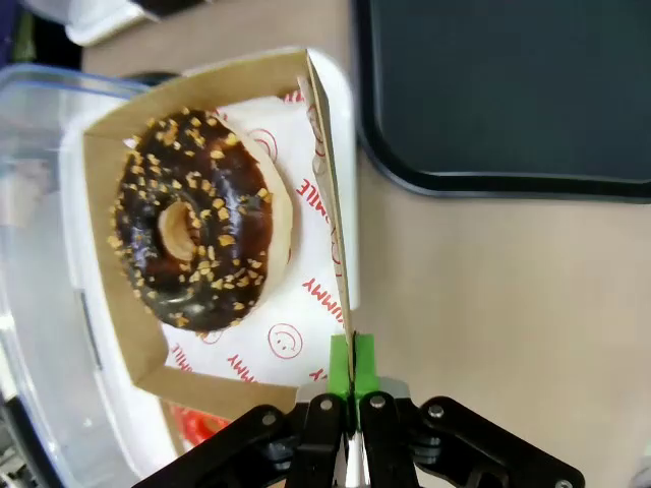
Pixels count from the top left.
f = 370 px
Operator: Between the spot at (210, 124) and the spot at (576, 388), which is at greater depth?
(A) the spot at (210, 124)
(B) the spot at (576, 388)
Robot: (B)
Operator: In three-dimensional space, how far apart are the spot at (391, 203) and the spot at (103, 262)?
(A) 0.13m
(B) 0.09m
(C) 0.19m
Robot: (C)
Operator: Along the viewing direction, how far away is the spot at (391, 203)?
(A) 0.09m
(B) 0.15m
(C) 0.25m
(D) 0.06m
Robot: (C)
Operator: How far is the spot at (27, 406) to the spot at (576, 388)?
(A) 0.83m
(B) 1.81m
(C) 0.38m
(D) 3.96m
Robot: (C)
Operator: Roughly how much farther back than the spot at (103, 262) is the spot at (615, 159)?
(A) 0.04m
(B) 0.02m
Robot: (A)
